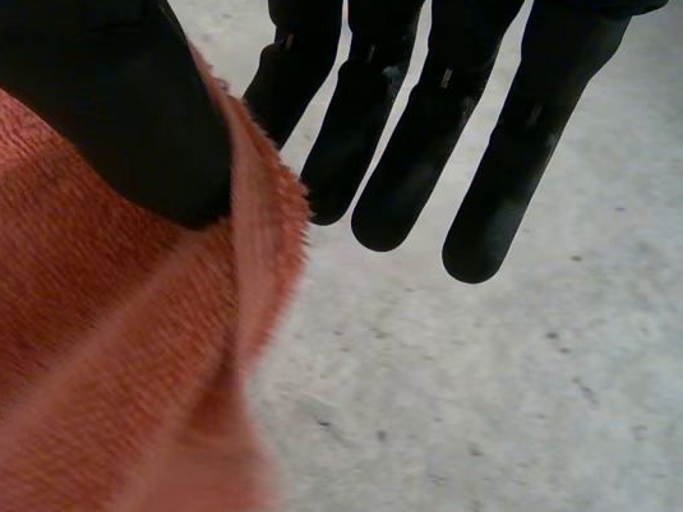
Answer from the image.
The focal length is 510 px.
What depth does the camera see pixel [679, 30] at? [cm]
~104.7 cm.
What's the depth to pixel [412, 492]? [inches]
~20.7 in.
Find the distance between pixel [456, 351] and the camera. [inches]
~24.0 in.
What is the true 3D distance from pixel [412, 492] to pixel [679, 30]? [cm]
~106.3 cm.
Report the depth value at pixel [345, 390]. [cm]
~55.4 cm.
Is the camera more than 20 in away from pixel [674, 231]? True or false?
True.
